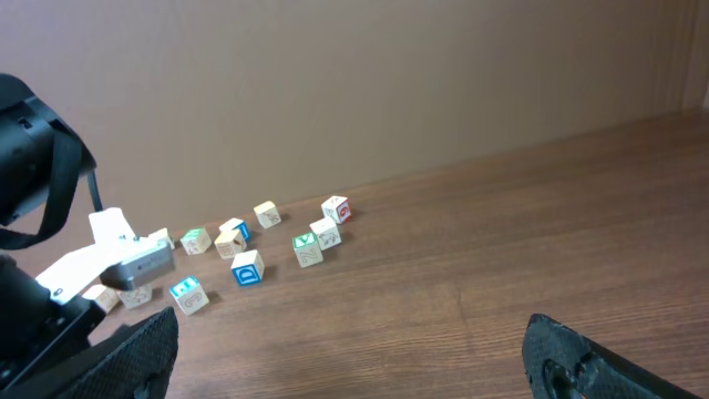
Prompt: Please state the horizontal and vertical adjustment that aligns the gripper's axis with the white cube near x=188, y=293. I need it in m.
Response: The gripper should go 0.193m to the left and 0.205m down.

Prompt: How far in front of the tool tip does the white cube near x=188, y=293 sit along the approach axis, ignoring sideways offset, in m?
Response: 0.265m along the approach axis.

